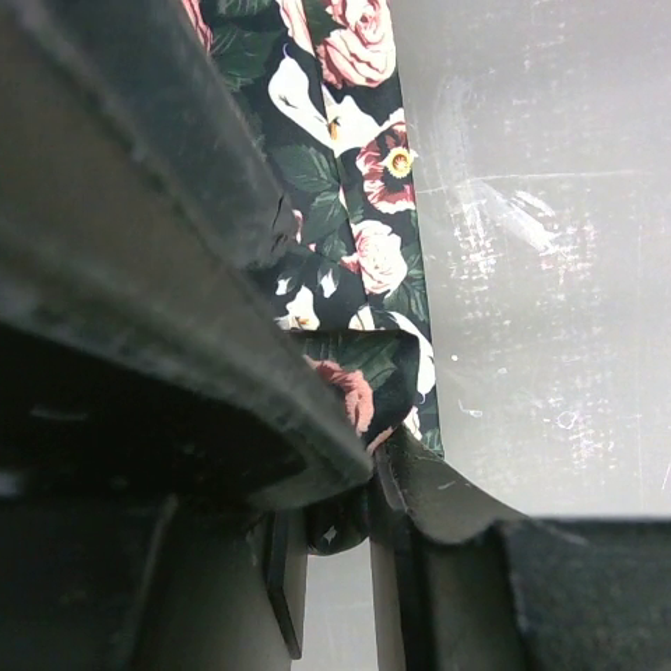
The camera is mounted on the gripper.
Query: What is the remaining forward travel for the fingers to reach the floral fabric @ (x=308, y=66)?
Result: ~4.7 centimetres
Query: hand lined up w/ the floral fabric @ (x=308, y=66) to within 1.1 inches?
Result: no
